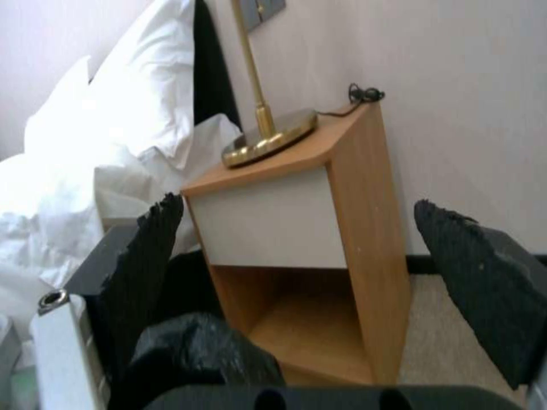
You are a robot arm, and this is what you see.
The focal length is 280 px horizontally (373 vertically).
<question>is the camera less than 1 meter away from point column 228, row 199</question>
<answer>yes</answer>
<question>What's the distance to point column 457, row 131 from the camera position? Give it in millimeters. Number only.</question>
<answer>673</answer>
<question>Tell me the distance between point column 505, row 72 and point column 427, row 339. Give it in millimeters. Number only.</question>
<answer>481</answer>
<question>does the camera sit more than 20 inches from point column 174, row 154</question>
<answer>yes</answer>
